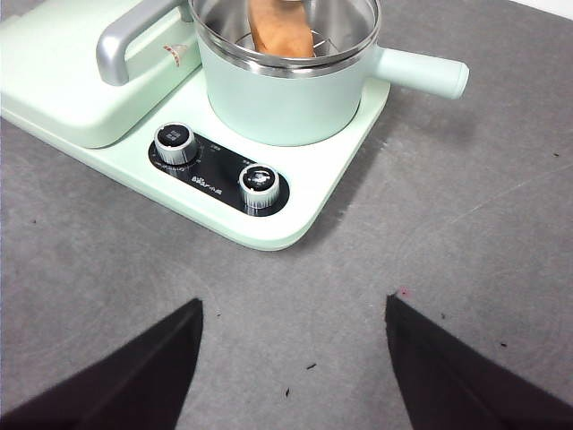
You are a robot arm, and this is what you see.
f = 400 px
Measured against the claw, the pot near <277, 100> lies left.
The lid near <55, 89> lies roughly 0.332 m from the fingertips.
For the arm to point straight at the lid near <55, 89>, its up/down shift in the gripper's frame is 0.046 m up.
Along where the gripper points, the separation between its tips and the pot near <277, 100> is 0.233 m.
